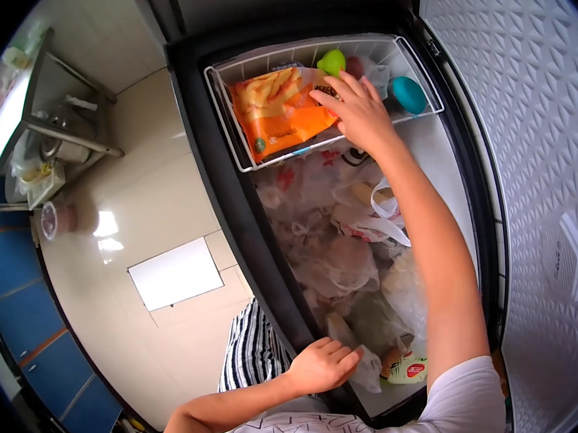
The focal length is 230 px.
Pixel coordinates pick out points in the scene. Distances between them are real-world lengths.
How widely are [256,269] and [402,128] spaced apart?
18.76 inches

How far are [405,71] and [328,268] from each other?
1.752ft

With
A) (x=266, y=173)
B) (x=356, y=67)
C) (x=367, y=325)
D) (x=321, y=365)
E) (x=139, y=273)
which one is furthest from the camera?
(x=139, y=273)

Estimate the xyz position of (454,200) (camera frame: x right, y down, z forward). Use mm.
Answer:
(386, -40, 425)

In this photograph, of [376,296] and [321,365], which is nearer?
[321,365]

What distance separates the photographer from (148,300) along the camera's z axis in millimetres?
981

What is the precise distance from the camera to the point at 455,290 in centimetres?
19.8

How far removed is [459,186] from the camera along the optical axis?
398 mm

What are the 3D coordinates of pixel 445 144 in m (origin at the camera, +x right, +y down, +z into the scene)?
(0.340, -0.162, 0.391)

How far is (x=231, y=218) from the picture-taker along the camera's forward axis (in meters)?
0.295

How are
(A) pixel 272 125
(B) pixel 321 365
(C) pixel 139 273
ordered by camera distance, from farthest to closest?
(C) pixel 139 273 > (A) pixel 272 125 > (B) pixel 321 365

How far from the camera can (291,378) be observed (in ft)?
0.928

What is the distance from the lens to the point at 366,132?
0.925ft

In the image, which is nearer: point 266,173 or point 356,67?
point 356,67

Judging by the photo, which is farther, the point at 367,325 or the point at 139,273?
the point at 139,273

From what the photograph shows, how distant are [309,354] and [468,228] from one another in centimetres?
45.4

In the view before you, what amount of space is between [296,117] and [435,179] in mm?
365

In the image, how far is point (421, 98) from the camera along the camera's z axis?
363 mm

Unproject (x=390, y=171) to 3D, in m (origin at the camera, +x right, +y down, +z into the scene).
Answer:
(0.133, -0.060, 0.274)

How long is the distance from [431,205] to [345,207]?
415mm

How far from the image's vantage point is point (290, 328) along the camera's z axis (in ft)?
1.035

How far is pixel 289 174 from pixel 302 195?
4.45 inches

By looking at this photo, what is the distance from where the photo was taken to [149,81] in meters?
0.847
